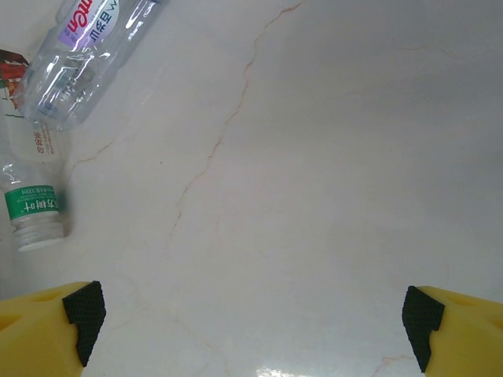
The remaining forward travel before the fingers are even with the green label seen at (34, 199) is 185 mm.
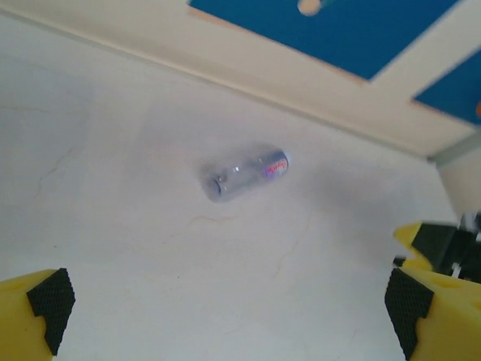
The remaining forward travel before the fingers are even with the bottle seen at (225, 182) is 386 mm.
